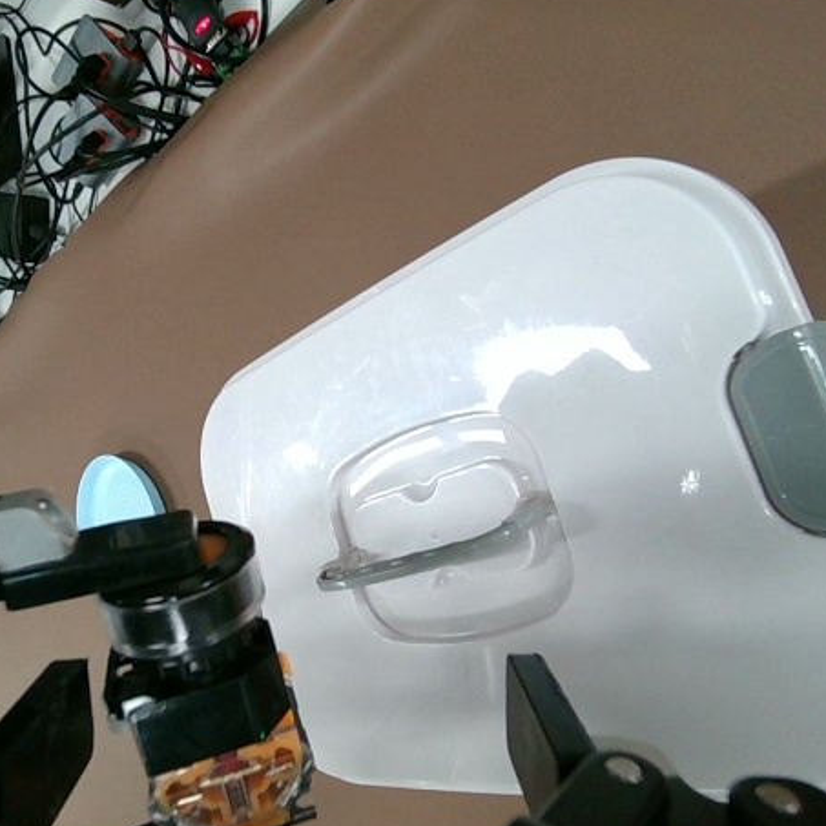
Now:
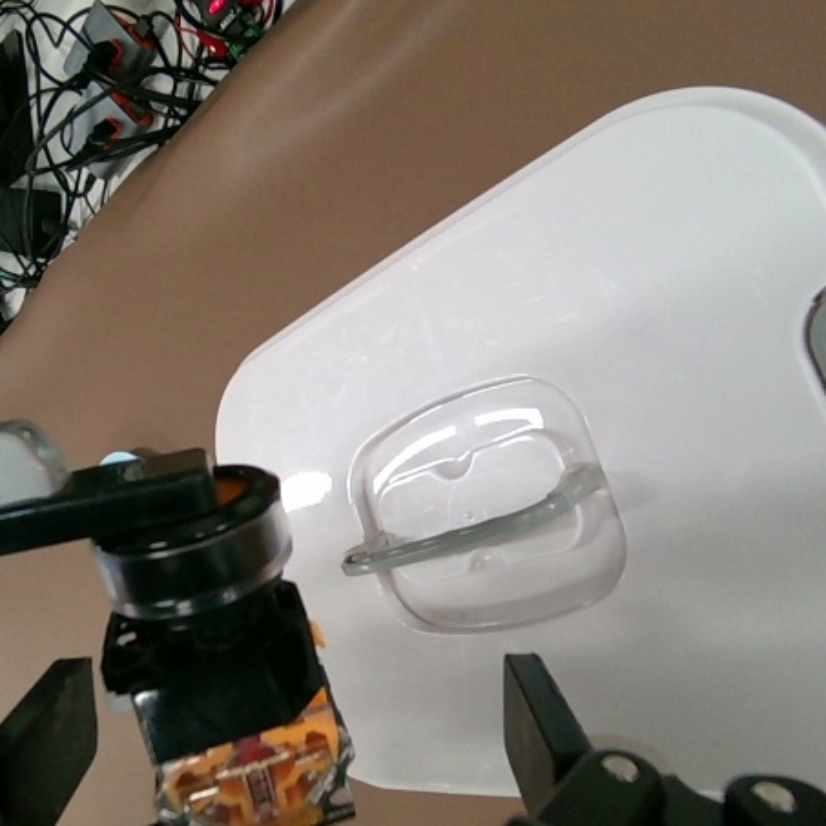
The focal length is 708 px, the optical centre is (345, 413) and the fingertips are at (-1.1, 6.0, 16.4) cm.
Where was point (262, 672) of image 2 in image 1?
[238, 699]
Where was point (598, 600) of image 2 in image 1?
[549, 615]
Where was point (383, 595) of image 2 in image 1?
[356, 606]
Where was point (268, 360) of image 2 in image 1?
[252, 381]
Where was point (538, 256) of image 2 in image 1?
[498, 302]
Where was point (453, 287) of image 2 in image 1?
[421, 325]
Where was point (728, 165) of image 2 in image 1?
[662, 232]
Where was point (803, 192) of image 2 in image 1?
[725, 261]
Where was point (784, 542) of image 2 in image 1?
[708, 569]
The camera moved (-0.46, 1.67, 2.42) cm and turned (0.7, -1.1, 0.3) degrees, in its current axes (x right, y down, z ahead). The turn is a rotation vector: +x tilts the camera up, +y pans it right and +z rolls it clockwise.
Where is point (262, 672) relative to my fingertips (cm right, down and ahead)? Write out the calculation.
In image 1: (238, 699)
Lens distortion: small
Corrected for the turn = (238, 699) rotated by (-0.7, 1.1, -0.3) degrees = (253, 709)
Parallax in y = 709 - 672 = 37 px
Pixels from centre = 709 - 413 = 296 px
Depth = (focal length * move down - pixels from centre * move ahead) / parallax = (708 * 1.67 - 296 * 2.42) / 37 = (1182.36 - 716.32) / 37 = 466.04 / 37 = 12.6 cm
Right of the camera = (x - centre x) * depth / focal length = (262 - 345) * 12.6 / 708 = -1.5 cm
Down from the camera = (y - centre y) * depth / focal length = (672 - 413) * 12.6 / 708 = 4.6 cm
From the fingertips = (right, down, depth) - fingertips = (-1.5, 4.6, 12.6) - (-1.1, 6.0, 16.4) = (-0.4, -1.4, -3.8) cm
Would the fingertips close on that exact spot? no
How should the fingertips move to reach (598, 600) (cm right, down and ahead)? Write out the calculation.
In image 1: (549, 615)
Lens distortion: small
Corrected for the turn = (549, 615) rotated by (-0.7, 1.1, -0.3) degrees = (566, 624)
Parallax in x = 566 - 598 = -32 px
Pixels from centre = 566 - 345 = 221 px
Depth = (focal length * move right - pixels from centre * move ahead) / parallax = (708 * (-0.46) - 221 * 2.42) / (-32) = (-325.68 - 534.82) / (-32) = -860.5 / (-32) = 26.9 cm
Right of the camera = (x - centre x) * depth / focal length = (598 - 345) * 26.9 / 708 = 9.6 cm
Down from the camera = (y - centre y) * depth / focal length = (600 - 413) * 26.9 / 708 = 7.1 cm
From the fingertips = (right, down, depth) - fingertips = (9.6, 7.1, 26.9) - (-1.1, 6.0, 16.4) = (10.7, 1.1, 10.5) cm
Would the fingertips close on that exact spot? no
